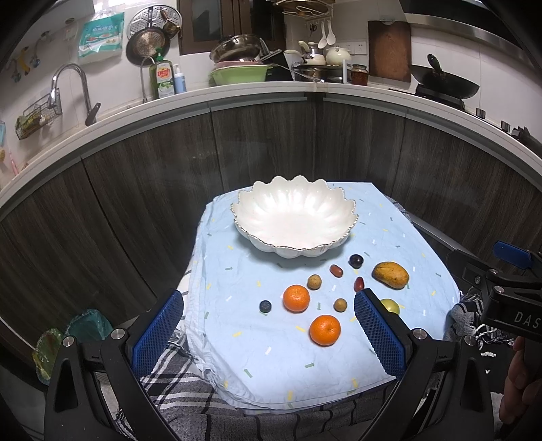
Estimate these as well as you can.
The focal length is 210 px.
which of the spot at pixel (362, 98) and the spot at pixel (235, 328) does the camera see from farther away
the spot at pixel (362, 98)

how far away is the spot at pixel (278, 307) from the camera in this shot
approx. 13.2 in

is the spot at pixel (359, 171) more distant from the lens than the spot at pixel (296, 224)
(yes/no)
yes

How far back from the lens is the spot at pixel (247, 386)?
approx. 9.1 in

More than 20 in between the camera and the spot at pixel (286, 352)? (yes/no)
no

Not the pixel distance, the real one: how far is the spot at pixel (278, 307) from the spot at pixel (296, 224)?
approx. 8.9 in

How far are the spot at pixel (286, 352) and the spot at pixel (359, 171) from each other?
approx. 26.5 in

